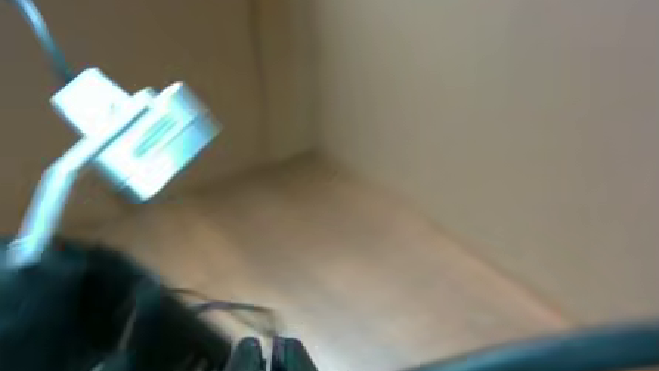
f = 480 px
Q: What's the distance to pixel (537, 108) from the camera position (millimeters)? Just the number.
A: 542
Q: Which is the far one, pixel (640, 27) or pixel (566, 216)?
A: pixel (566, 216)
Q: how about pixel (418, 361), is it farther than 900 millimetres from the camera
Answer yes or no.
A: no
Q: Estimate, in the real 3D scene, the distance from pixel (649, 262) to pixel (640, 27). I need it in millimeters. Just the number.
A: 222
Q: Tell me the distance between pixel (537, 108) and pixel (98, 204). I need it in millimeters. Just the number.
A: 672
